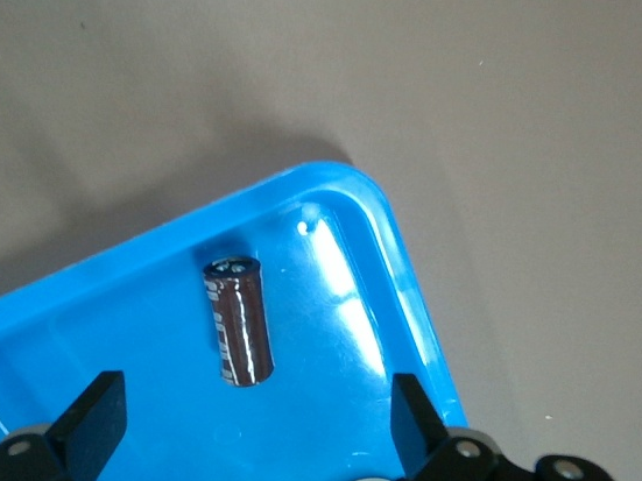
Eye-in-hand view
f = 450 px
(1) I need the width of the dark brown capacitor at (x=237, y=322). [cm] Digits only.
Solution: 2.5
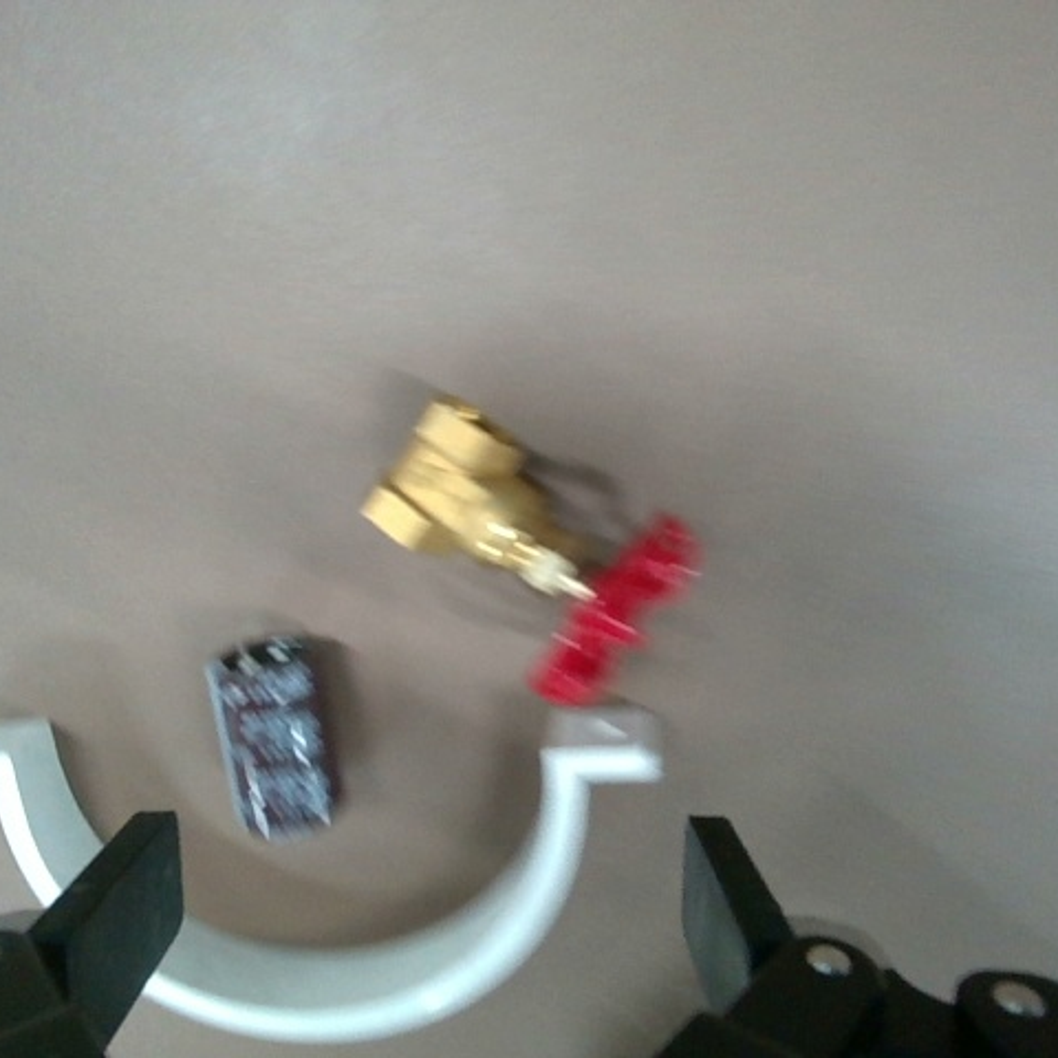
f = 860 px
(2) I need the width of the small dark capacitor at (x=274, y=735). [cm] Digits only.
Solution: 2.9
